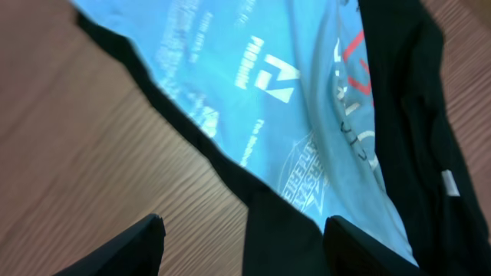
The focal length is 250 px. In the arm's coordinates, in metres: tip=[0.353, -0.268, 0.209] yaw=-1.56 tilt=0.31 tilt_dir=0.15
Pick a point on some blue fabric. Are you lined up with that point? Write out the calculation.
Blue fabric: pixel (256, 62)
Where the gripper would land: (251, 146)
Offset right in the picture: about 0.004 m
Offset up in the picture: about 0.094 m
Picture right, in the arm's axes = (cos(yaw), sin(yaw)) = (cos(-1.56), sin(-1.56)) = (0.011, -1.000)
Picture up, in the arm's axes = (-sin(yaw), cos(yaw)) = (1.000, 0.011)
Move = offset right * picture right + offset up * picture up = 0.004 * (0.011, -1.000) + 0.094 * (1.000, 0.011) = (0.094, -0.003) m
New position = tip + move = (0.353, -0.268) + (0.094, -0.003) = (0.447, -0.271) m
Distance to move = sqrt(0.094^2 + (-0.003)^2) = 0.094 m
Lined up (within 0.02 m)? 0.094 >= 0.02, so no
